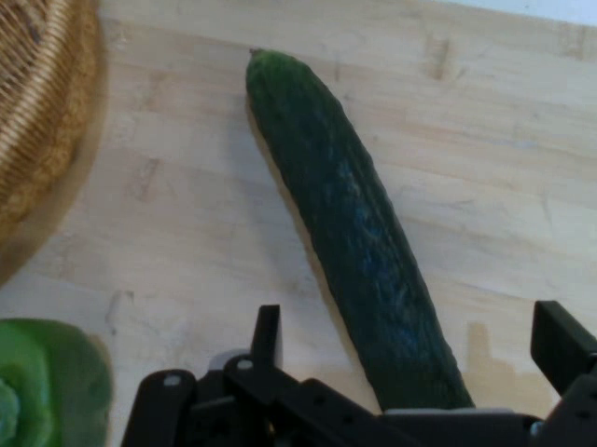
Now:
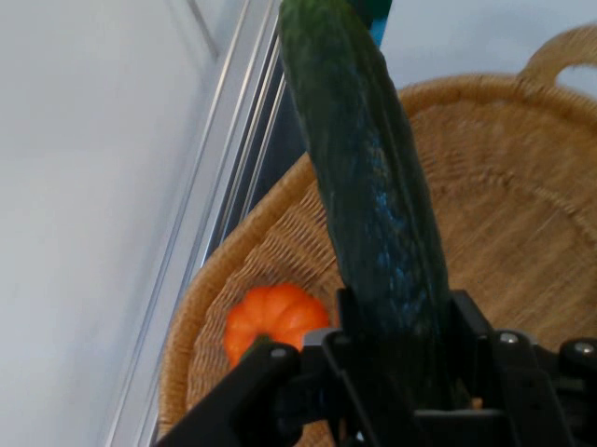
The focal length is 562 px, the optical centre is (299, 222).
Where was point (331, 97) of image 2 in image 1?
moved
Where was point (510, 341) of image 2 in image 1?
on the gripper
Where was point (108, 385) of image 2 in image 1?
out of view
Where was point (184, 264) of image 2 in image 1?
out of view
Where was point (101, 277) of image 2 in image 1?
out of view
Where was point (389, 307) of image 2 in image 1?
moved
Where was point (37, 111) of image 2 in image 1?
out of view
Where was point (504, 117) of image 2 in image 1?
out of view
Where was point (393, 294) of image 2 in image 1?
moved
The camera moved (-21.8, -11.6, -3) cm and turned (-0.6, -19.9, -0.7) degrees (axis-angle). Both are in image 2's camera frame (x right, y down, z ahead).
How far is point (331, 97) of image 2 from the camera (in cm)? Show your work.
In image 1: it moved, so can't triangulate
Depth ~ 16.1 cm
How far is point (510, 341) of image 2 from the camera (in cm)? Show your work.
In image 1: it moves with the camera, so can't triangulate
Depth ~ 13.5 cm
